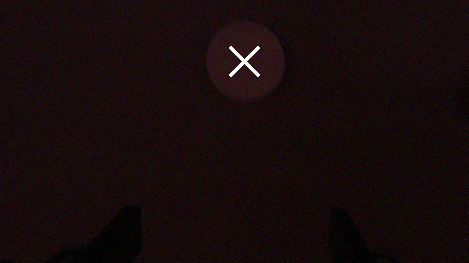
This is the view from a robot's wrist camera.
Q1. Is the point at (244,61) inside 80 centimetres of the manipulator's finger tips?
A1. yes

